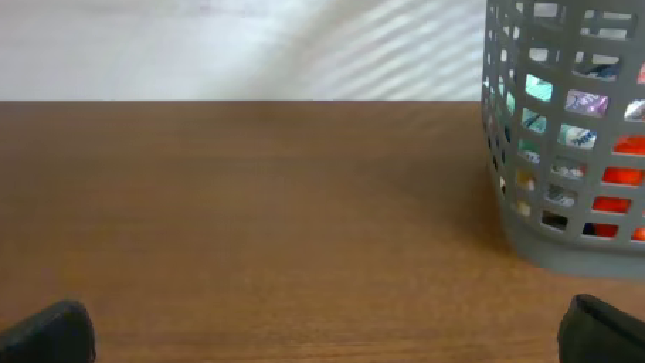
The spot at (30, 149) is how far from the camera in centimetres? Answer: 53
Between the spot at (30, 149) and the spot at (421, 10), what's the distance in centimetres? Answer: 48
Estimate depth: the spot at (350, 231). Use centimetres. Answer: 39
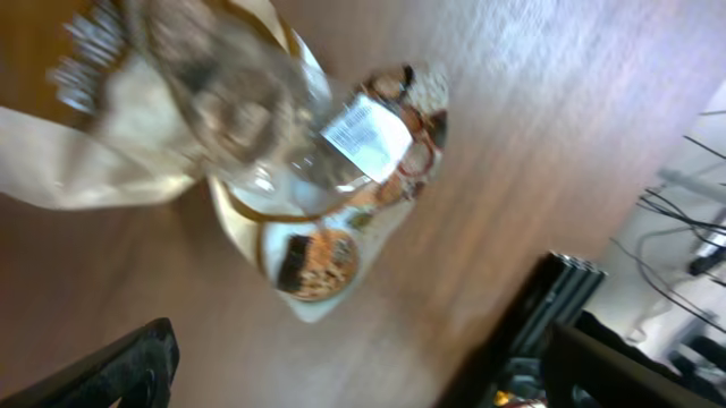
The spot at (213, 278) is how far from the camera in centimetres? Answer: 25
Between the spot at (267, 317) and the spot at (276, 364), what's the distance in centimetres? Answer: 5
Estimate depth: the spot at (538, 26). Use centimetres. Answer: 23
